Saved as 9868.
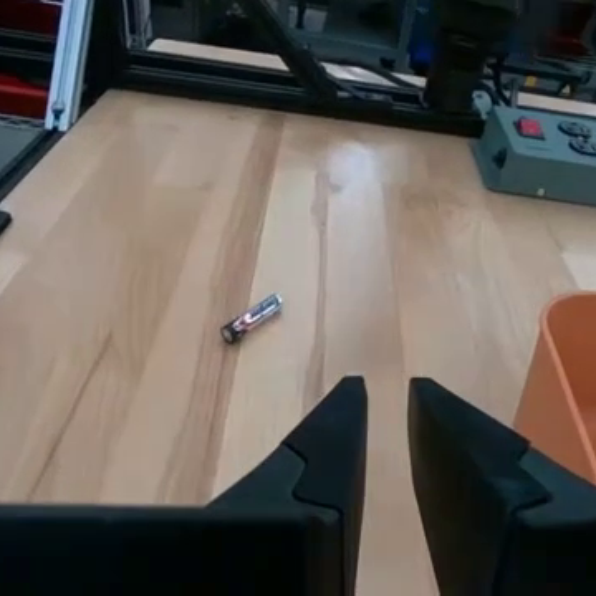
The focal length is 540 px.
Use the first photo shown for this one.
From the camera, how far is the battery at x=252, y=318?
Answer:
0.311 m
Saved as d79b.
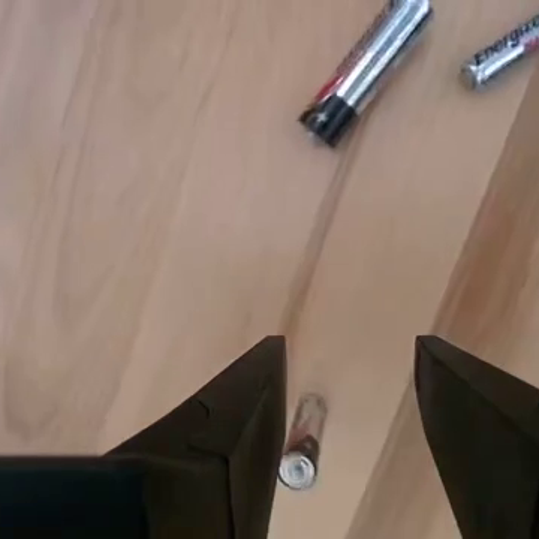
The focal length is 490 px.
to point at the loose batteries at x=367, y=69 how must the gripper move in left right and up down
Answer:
right 0.008 m and up 0.064 m
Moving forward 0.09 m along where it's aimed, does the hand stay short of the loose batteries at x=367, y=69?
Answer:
no
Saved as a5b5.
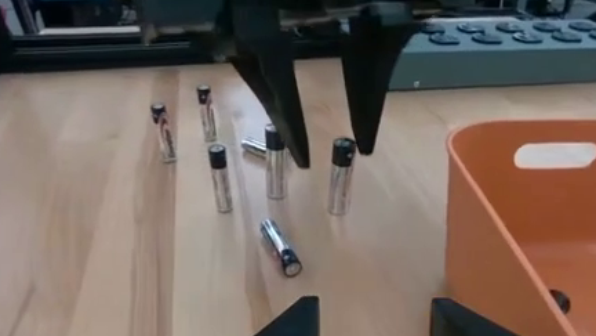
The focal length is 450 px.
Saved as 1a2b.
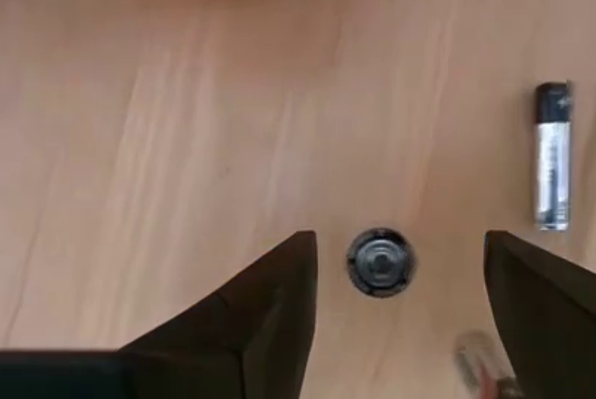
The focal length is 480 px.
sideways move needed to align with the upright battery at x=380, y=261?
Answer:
left 0.005 m
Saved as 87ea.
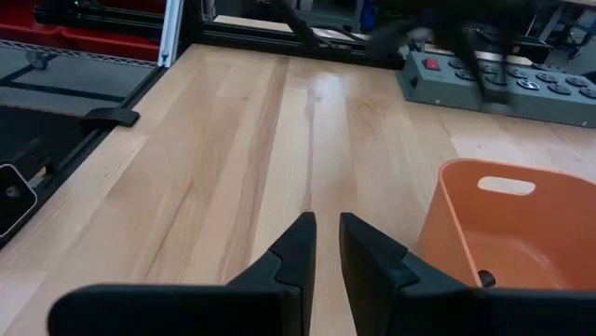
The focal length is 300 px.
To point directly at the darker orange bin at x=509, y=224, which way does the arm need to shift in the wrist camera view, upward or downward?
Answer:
down
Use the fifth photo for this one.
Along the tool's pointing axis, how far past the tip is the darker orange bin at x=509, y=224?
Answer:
0.131 m
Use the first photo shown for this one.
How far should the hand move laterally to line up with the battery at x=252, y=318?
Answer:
left 0.060 m
